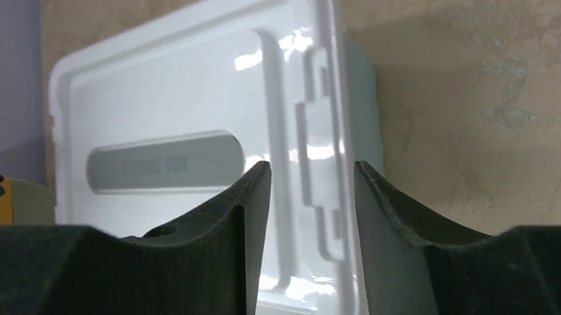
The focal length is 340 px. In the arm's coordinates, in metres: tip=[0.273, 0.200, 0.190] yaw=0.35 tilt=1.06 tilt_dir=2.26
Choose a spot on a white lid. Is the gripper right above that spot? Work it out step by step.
White lid: at (225, 71)
Spot straight below the gripper: (336, 167)
Error right in the picture ~ -0.069 m
Error up in the picture ~ 0.055 m
Picture right, in the arm's axes = (cos(yaw), sin(yaw)) = (cos(0.35), sin(0.35)) = (0.939, 0.343)
Picture up, in the arm's axes = (-sin(yaw), cos(yaw)) = (-0.343, 0.939)
Move = error right * picture right + error up * picture up = -0.069 * (0.939, 0.343) + 0.055 * (-0.343, 0.939) = (-0.084, 0.028) m
New position = tip + move = (0.273, 0.200) + (-0.084, 0.028) = (0.189, 0.228) m
Length of the move = sqrt((-0.084)**2 + 0.028**2) = 0.089 m
Lined up (within 0.02 m)? 0.089 >= 0.02, so no
